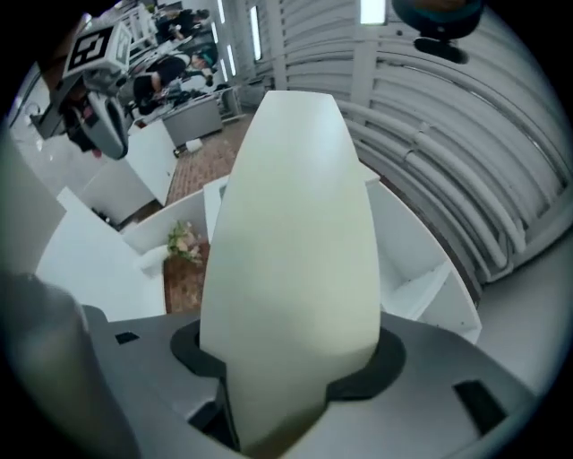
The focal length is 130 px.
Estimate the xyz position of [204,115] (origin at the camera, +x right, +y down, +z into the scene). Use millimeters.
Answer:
(-1135, -1575, 1350)

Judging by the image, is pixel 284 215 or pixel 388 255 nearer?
pixel 284 215

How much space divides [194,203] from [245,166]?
0.60 meters

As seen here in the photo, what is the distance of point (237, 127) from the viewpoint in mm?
1598

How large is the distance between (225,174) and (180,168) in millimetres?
680

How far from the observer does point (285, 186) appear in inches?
2.73

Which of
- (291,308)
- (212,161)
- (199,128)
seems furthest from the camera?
(199,128)

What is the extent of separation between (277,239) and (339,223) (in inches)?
1.19

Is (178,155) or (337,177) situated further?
(178,155)

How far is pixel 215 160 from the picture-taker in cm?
115.1

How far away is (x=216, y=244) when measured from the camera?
0.199 feet

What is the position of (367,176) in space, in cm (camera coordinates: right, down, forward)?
(29.9, -20.1, 44.3)

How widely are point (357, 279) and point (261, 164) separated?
0.260 feet

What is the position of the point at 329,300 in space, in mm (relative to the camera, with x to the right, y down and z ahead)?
(17, 29, 50)

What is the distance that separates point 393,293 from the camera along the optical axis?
0.42 meters

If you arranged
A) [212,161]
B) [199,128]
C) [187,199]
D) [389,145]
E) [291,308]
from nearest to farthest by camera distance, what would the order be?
[291,308] < [187,199] < [389,145] < [212,161] < [199,128]

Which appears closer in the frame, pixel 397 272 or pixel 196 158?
pixel 397 272

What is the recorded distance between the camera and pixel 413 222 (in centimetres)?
38.7

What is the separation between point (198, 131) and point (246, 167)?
232.3 centimetres

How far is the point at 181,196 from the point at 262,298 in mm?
1244

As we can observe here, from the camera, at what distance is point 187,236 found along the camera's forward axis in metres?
0.54

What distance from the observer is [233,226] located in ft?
0.21

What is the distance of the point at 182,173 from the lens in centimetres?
110.2
